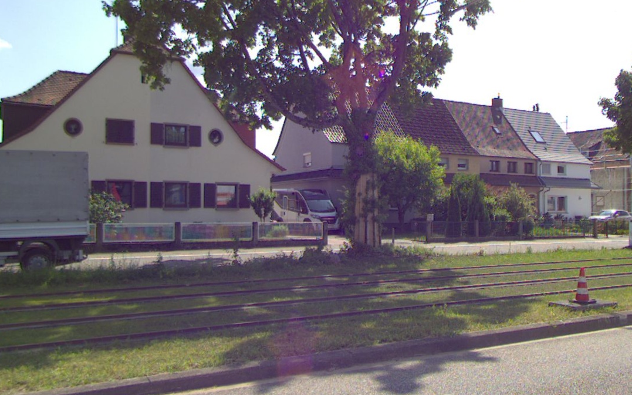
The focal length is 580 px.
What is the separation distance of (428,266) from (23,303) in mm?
9385

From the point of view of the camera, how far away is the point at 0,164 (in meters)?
13.2

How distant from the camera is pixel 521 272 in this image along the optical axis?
13.3m

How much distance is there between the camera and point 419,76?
19.2 meters

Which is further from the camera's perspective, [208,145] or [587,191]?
[587,191]

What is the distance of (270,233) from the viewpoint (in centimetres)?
2475

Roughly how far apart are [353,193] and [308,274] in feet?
17.7

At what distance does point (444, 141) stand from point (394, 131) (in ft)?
14.4

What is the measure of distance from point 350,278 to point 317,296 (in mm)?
2286

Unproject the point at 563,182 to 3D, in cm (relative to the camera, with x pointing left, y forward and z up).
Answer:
(-2107, 4789, 120)

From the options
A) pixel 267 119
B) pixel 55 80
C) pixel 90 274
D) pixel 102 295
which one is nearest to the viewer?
pixel 102 295

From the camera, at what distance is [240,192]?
30338 millimetres

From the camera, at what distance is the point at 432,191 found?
114 ft

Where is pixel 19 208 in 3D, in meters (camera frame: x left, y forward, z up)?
(6.59, 13.28, -0.24)

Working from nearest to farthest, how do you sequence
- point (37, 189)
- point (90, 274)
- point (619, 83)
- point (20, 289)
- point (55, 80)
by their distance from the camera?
point (20, 289) → point (90, 274) → point (37, 189) → point (619, 83) → point (55, 80)

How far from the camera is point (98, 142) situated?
27.2 m

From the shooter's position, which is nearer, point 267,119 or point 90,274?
point 90,274

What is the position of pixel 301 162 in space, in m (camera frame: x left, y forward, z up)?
(0.95, 40.99, 2.35)

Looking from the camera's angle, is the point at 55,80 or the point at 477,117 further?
the point at 477,117

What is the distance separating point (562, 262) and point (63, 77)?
2525cm

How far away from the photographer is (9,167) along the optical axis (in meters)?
13.2

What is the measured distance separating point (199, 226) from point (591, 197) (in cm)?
4238

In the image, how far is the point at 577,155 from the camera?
48.9 m
